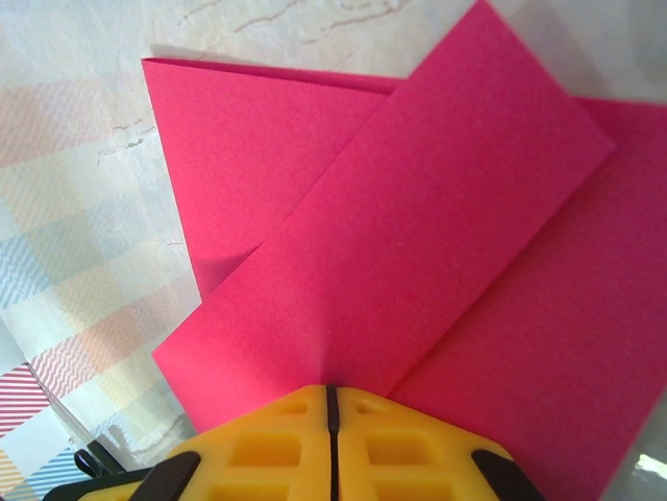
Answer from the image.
Operator: Which one's further back, pixel (588, 354) or pixel (55, 339)? Format: JSON
Robot: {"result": "pixel (55, 339)"}
Operator: So is pixel (320, 140) further from the camera than 10 cm, would you say? Format: JSON
Robot: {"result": false}
Operator: what is distance of pixel (368, 361) to the camera
Answer in centimeters. Format: JSON
Robot: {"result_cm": 7.5}
Operator: Tell me if pixel (178, 282) is beyond 20 cm from the camera. Format: JSON
Robot: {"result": false}
